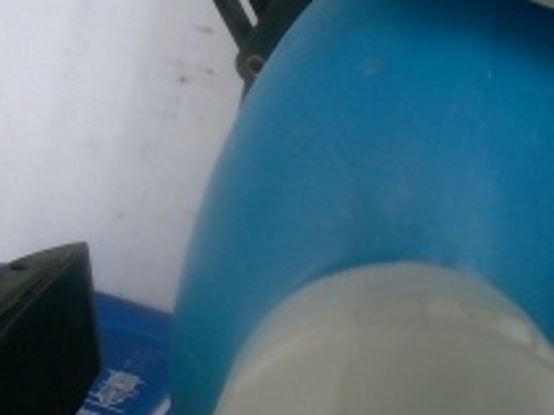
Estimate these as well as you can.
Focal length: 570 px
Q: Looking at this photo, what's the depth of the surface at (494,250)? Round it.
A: 3 inches.
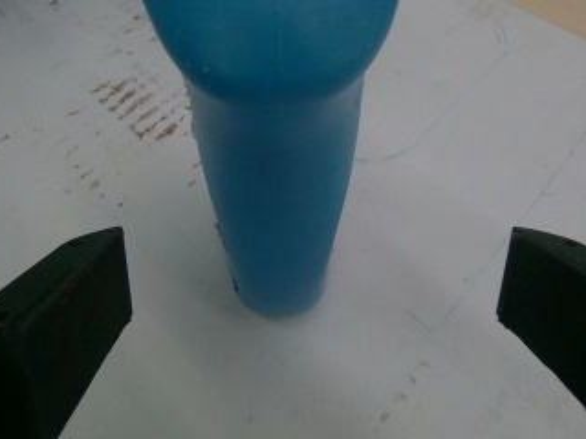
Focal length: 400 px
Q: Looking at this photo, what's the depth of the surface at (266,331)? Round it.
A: 7 inches.
